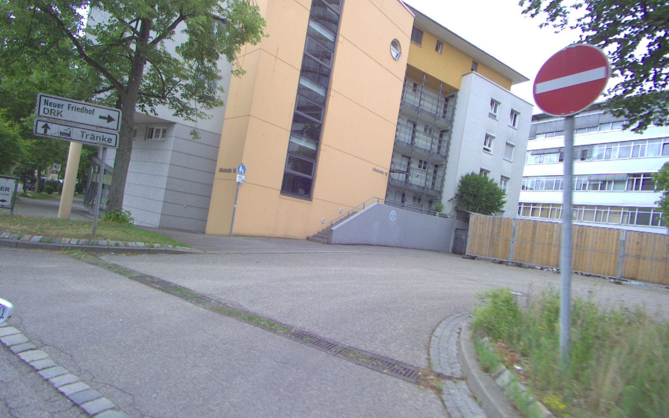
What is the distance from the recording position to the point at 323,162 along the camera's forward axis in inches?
689

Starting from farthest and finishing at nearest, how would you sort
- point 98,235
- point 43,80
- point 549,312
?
point 43,80, point 98,235, point 549,312

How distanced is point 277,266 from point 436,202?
854 inches

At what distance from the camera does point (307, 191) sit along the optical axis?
18895mm

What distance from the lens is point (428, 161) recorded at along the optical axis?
27.8 m

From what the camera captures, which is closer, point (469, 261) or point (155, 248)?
point (155, 248)

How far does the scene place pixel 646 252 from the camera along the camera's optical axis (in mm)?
13877

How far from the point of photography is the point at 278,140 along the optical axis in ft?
50.6

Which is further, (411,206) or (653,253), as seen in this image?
(411,206)

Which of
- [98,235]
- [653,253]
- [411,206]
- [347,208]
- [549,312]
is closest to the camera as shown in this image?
[549,312]

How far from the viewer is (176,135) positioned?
1632 centimetres

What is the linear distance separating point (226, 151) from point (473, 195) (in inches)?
670

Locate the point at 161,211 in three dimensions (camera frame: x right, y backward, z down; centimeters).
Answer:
(-825, -1629, -32)

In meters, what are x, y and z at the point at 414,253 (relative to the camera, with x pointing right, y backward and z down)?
(3.82, -16.84, 1.63)

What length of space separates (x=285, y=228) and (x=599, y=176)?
1592 inches

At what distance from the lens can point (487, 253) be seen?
1671 cm

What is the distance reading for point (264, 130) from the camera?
1486cm

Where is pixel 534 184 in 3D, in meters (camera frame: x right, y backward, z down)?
(30.00, -51.91, -4.97)

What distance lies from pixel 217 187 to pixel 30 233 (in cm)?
834

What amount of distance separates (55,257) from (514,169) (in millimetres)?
30886

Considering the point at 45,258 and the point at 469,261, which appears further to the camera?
the point at 469,261

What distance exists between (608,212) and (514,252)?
31.7 m

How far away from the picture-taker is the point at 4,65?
9.63 metres
